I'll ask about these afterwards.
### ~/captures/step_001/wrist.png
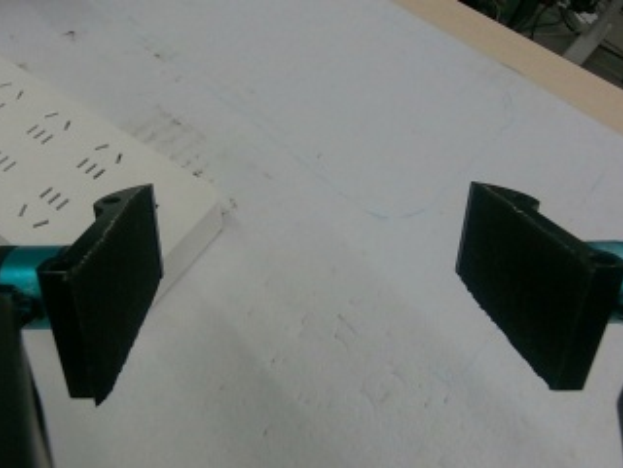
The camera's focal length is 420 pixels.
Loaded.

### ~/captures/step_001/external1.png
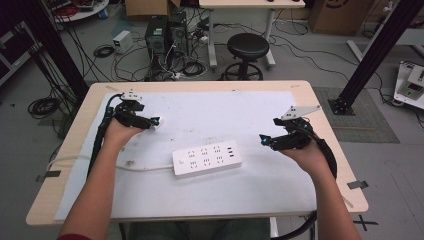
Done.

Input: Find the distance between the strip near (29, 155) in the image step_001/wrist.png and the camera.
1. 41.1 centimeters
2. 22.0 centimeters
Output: 2. 22.0 centimeters
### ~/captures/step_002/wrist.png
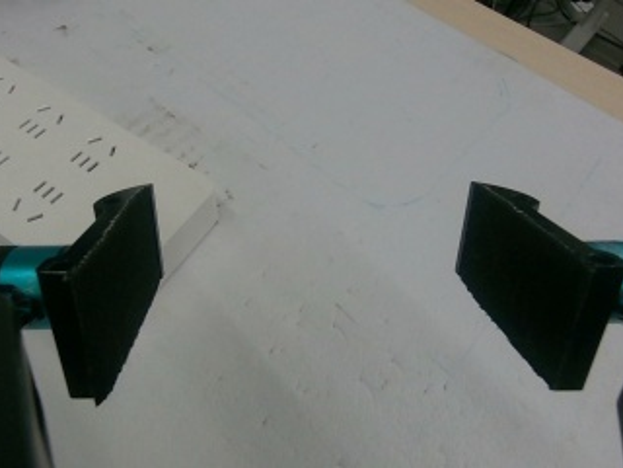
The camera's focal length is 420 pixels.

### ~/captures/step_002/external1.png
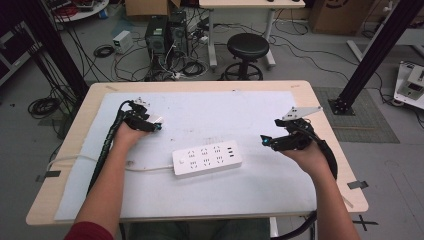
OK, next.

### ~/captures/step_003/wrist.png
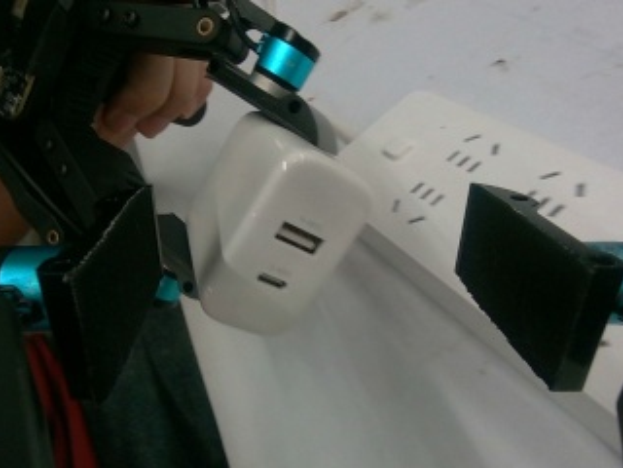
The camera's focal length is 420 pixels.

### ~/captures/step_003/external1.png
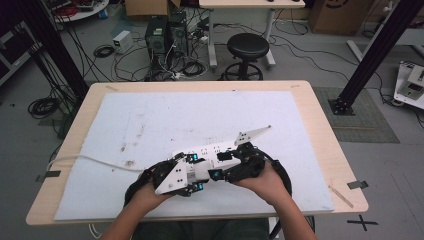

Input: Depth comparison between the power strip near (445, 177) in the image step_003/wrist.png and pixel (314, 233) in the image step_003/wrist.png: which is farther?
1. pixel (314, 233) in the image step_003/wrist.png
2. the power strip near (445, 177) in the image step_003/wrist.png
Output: 2. the power strip near (445, 177) in the image step_003/wrist.png
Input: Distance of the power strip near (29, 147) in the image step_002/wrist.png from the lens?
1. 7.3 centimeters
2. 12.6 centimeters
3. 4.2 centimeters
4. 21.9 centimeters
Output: 4. 21.9 centimeters
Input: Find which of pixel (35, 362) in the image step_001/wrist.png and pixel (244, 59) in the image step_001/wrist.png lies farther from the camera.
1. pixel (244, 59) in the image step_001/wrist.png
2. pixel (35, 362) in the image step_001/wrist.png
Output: 1. pixel (244, 59) in the image step_001/wrist.png
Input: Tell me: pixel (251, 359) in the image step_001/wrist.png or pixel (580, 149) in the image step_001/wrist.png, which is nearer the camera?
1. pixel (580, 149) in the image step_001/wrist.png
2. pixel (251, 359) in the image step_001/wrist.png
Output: 2. pixel (251, 359) in the image step_001/wrist.png
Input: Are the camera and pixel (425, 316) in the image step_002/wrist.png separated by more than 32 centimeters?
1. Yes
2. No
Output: 2. No
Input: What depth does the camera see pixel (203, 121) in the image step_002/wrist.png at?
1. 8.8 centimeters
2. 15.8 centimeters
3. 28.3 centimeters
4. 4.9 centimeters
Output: 3. 28.3 centimeters
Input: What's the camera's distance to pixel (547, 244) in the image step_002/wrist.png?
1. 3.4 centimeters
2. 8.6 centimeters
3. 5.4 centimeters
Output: 2. 8.6 centimeters
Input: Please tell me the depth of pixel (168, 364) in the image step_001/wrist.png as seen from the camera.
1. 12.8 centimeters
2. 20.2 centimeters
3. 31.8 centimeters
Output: 2. 20.2 centimeters
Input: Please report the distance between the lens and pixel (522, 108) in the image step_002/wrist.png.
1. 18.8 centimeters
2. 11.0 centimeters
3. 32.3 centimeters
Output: 3. 32.3 centimeters
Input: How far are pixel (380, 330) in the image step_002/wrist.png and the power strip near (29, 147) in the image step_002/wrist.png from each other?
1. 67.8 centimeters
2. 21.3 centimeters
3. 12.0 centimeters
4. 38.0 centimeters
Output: 2. 21.3 centimeters
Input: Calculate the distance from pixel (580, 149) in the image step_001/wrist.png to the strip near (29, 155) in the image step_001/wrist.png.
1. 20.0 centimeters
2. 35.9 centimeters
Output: 2. 35.9 centimeters
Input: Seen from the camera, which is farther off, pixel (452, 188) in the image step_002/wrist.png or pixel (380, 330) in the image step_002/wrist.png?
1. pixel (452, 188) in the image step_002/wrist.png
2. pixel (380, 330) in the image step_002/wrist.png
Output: 1. pixel (452, 188) in the image step_002/wrist.png
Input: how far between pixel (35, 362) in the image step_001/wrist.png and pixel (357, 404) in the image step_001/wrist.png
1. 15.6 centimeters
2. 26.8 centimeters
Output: 1. 15.6 centimeters
